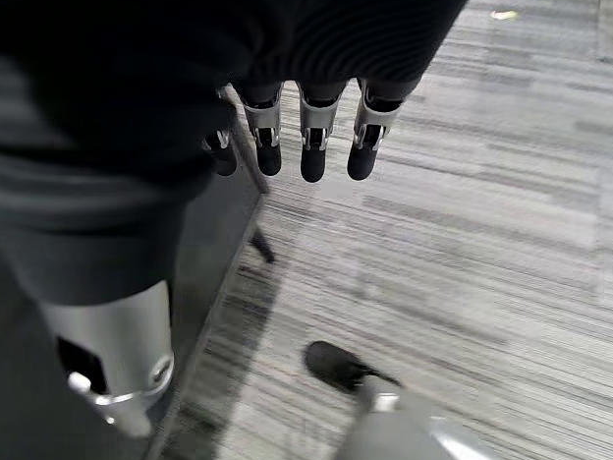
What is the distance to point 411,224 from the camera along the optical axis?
0.635 m

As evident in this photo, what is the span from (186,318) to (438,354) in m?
0.420

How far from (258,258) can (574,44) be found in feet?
2.947

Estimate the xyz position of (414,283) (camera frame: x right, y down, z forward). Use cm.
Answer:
(19.9, 10.0, 58.4)

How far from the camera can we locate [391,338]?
0.548 m

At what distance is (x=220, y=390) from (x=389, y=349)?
312 millimetres

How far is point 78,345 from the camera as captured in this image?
0.065 metres

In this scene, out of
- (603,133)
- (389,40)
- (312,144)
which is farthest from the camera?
(603,133)

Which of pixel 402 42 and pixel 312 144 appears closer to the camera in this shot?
pixel 402 42

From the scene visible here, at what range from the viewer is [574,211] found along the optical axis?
610 millimetres

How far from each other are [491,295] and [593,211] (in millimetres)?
261

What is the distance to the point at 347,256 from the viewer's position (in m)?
0.621

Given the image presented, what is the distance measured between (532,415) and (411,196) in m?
0.420

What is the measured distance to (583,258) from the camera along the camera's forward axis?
57.3 centimetres

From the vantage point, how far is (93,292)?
6.0 centimetres

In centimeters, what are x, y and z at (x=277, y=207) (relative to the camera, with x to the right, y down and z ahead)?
(-6.5, -4.9, 68.9)

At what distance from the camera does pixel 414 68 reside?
8.7 cm

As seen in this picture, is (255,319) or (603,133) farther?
(603,133)

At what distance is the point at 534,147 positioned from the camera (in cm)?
67.5

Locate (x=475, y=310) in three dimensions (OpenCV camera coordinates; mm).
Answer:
(295, 141, 554)

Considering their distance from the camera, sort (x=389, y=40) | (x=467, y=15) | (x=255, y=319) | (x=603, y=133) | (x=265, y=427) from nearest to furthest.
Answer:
(x=389, y=40) → (x=265, y=427) → (x=255, y=319) → (x=603, y=133) → (x=467, y=15)

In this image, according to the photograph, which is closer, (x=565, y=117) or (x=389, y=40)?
(x=389, y=40)

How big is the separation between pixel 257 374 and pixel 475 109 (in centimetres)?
73.2
